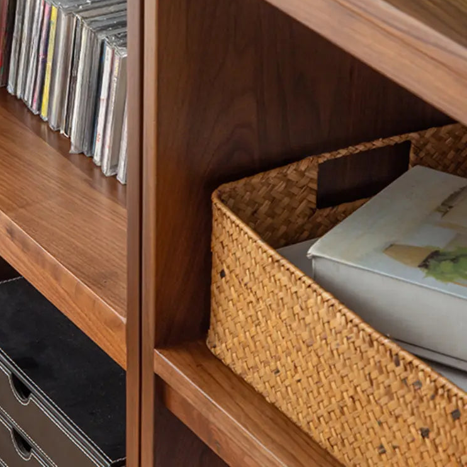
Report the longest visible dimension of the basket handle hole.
9 cm

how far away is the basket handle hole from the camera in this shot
178 cm

